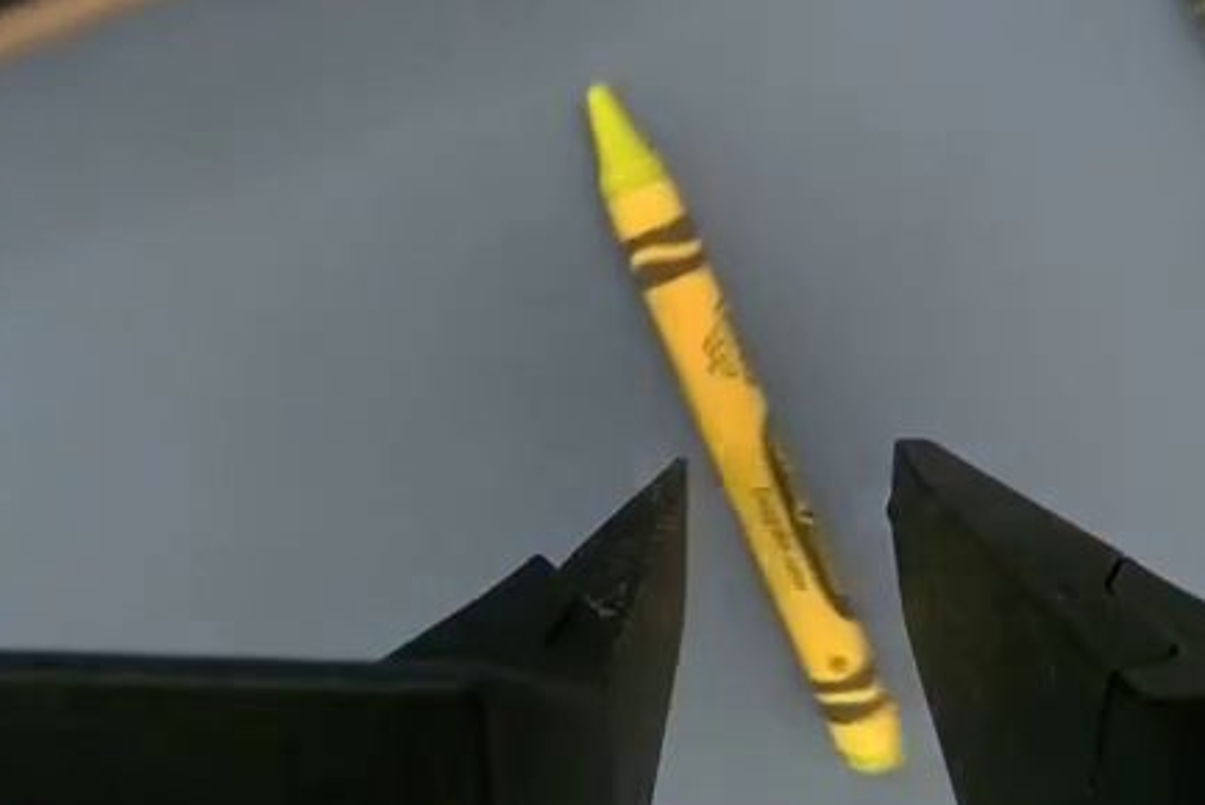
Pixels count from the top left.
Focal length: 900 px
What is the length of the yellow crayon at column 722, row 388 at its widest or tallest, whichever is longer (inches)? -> Roughly 3.7 inches.
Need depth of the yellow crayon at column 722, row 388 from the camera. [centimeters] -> I'd estimate 11.0 centimeters.
